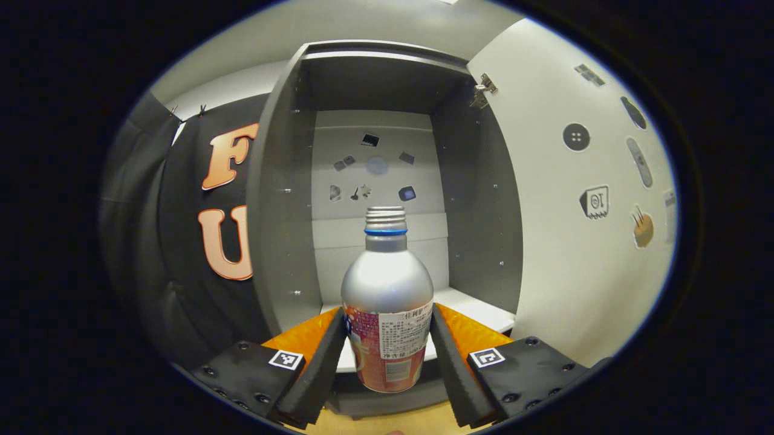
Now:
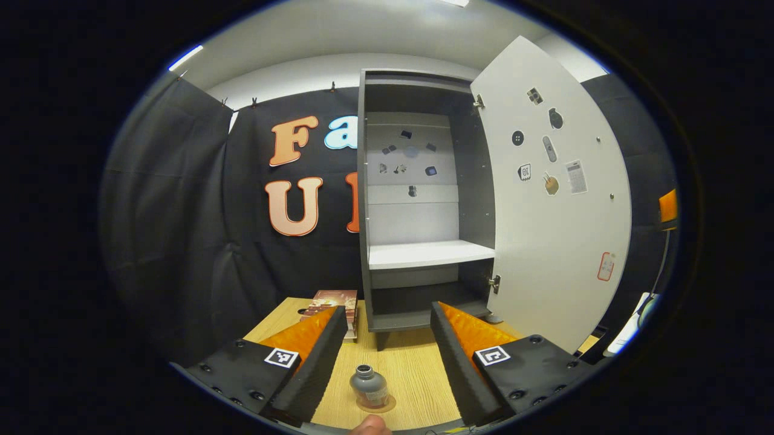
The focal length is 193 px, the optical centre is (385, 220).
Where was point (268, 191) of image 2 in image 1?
[201, 222]
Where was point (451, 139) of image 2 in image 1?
[435, 146]
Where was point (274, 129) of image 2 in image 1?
[213, 142]
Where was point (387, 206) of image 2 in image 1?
[342, 251]
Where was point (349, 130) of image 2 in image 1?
hidden
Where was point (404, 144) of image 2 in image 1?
[367, 154]
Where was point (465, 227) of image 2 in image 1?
[459, 274]
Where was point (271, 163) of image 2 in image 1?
[203, 185]
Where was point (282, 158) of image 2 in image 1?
[216, 179]
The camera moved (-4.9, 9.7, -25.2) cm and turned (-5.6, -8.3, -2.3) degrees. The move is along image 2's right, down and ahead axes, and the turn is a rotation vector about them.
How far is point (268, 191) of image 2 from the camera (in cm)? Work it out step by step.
Same point in image 1: (201, 222)
Lens distortion: too large to triangulate
Depth ≈ 87.5 cm
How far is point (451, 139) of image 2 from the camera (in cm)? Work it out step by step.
Same point in image 1: (435, 146)
Lens distortion: too large to triangulate
Depth ≈ 75.4 cm
